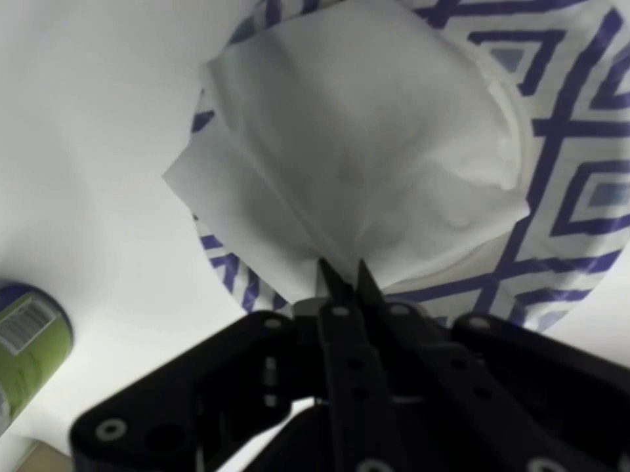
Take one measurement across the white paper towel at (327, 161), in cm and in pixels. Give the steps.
Actual size ≈ 10.4 cm
Edge pixels: (212, 228), (480, 74)
Size in the image = √((480 − 212)² + (228 − 74)²) = 309 px
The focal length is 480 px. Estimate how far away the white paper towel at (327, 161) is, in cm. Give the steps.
Distance = focal length × actual size ÷ size in the image = 480 × 10.4 ÷ 309 = 16.2 cm
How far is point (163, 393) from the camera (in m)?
0.095
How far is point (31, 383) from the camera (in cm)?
21.6
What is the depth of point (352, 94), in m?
0.162
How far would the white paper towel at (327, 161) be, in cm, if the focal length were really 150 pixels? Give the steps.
Distance = focal length × actual size ÷ size in the image = 150 × 10.4 ÷ 309 = 5.0 cm
